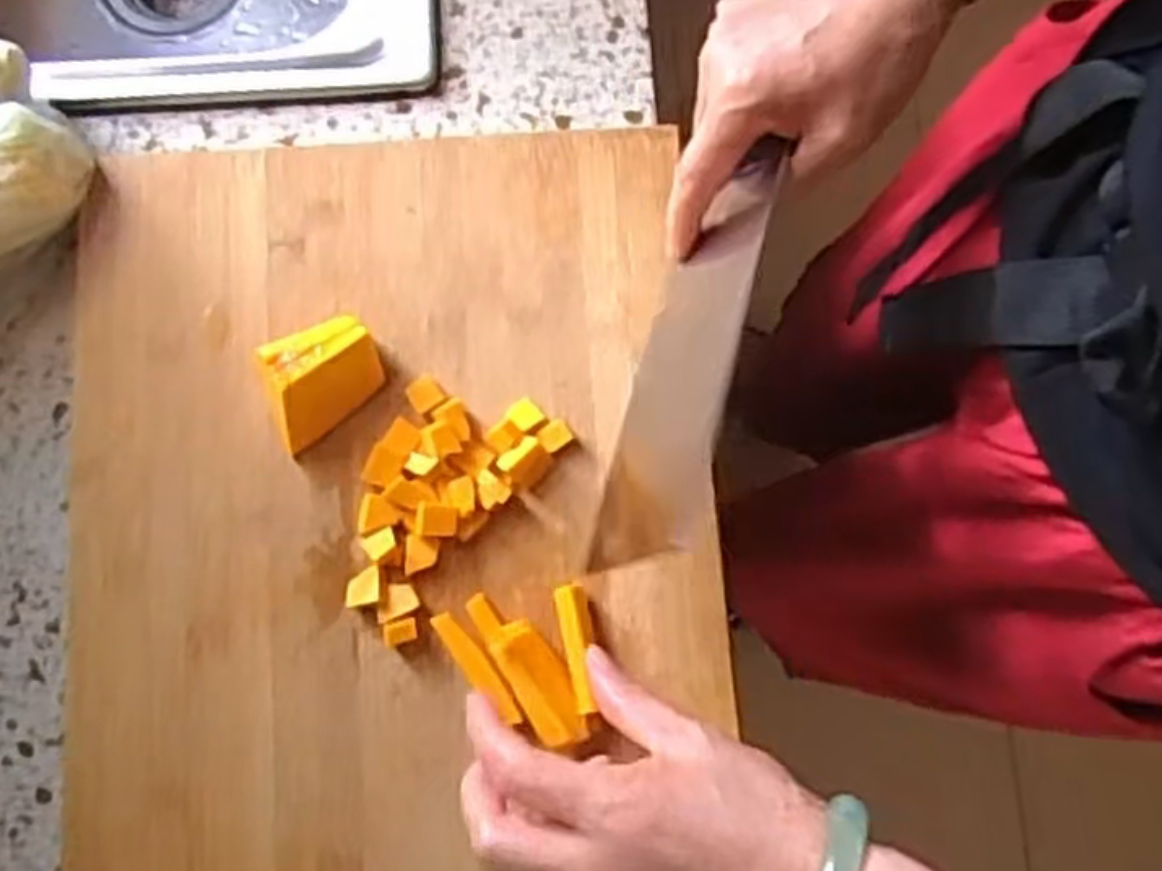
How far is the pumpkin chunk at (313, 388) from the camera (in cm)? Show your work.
Edges: (273, 410), (386, 365)
Real size ≈ 5.5 cm
Size in pixels = √((386 - 273)² + (410 - 365)²) = 122 px
Focal length ≈ 1120 px
Depth = focal length · real size / size in pixels = 1120 · 5.5 / 122 = 50.5 cm
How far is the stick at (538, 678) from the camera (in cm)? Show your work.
Edges: (507, 621), (577, 751)
Real size ≈ 6.2 cm
Size in pixels = √((577 - 507)² + (751 - 621)²) = 148 px
Depth = focal length · real size / size in pixels = 1120 · 6.2 / 148 = 46.9 cm
